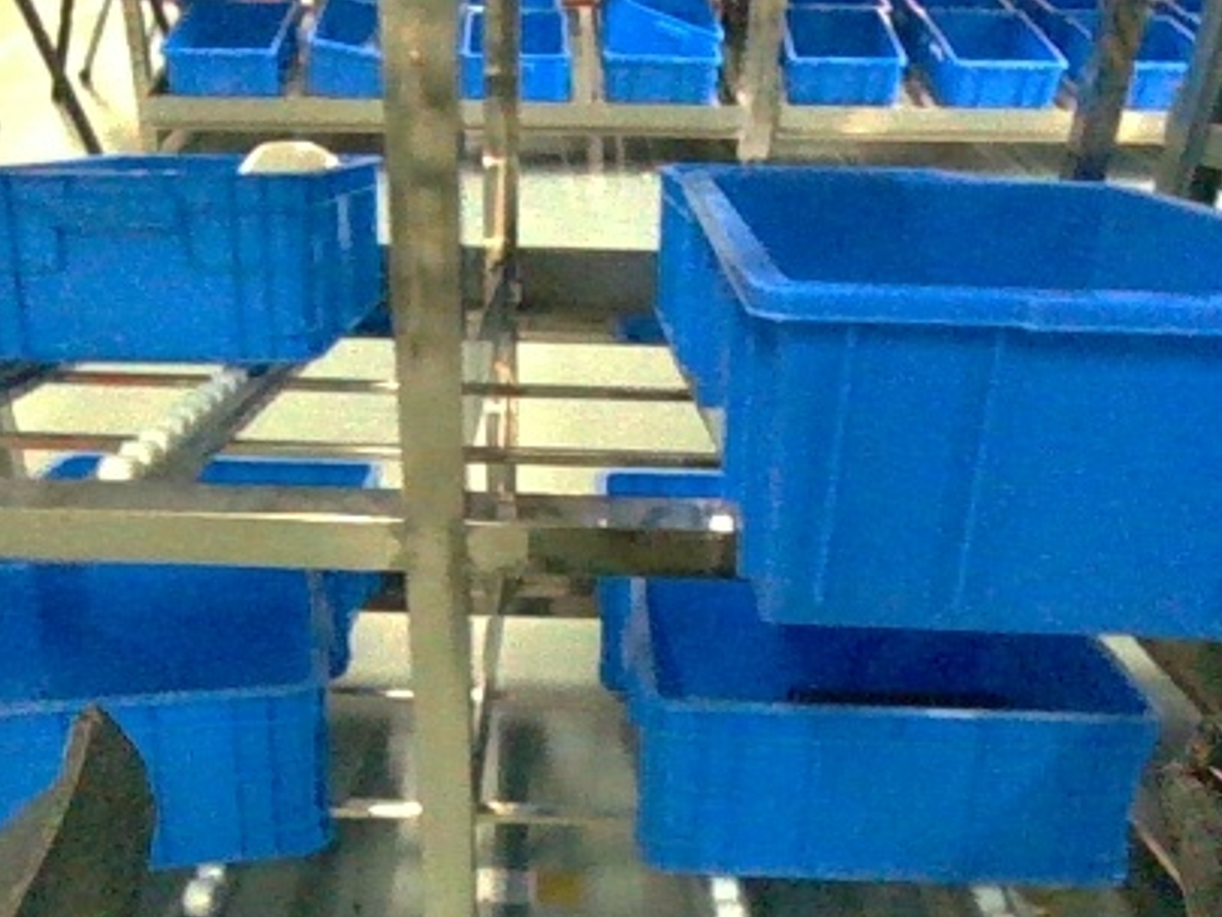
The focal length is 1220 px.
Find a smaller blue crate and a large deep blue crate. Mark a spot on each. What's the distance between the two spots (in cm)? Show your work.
Smaller blue crate: at (816, 752), depth ≈ 99.8 cm
Large deep blue crate: at (140, 260), depth ≈ 100.7 cm
Offset across the image ≈ 69.1 cm
Depth offset = 100.7 − 99.8 = 0.9 cm
Distance = √(offset across the image² + depth offset²) = √(69.1² + 0.9²) = 69.1 cm
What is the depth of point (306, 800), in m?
1.030
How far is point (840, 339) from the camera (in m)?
0.535
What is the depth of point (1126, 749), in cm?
99.0
